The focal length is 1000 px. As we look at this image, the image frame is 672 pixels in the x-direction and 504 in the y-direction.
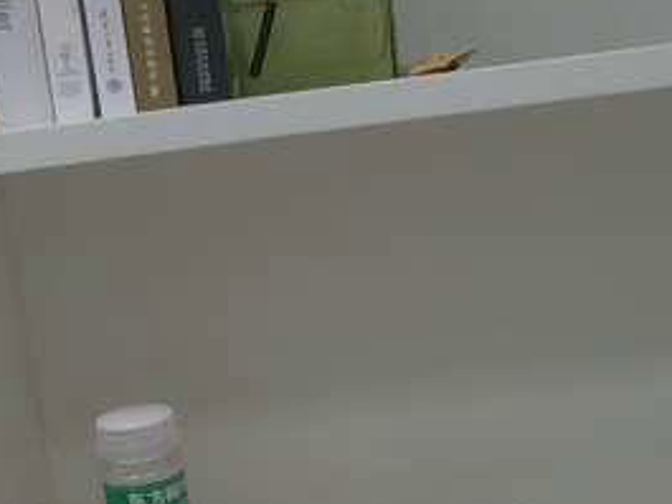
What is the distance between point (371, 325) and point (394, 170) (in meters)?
0.106

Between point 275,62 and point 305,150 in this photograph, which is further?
point 305,150

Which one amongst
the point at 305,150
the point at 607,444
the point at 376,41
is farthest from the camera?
the point at 607,444

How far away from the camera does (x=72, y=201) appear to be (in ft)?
2.173

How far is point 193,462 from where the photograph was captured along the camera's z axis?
0.690 meters

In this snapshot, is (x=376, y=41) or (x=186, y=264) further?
(x=186, y=264)

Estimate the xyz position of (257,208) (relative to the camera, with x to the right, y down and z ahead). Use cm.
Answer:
(-5.4, -2.8, 67.6)

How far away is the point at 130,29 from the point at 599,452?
450mm

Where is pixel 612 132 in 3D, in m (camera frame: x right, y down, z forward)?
(0.182, -0.078, 0.694)

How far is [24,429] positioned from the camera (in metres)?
0.630

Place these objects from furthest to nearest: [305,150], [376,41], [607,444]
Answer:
[607,444], [305,150], [376,41]

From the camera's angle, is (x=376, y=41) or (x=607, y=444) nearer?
(x=376, y=41)

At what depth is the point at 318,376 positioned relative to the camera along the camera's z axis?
27.27 inches

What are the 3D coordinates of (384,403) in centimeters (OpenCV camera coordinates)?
(3.2, 10.7, 70.0)

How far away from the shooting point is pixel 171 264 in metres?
0.674

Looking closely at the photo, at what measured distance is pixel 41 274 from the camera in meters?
0.665

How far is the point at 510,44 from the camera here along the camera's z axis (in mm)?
679

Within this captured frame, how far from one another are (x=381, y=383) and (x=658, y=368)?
193 mm

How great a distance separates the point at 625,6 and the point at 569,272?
17.8 cm

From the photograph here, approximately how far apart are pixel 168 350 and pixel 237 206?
11.0 cm

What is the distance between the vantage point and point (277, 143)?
67.1 centimetres

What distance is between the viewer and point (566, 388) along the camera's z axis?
28.02 inches

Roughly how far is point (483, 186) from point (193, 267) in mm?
202
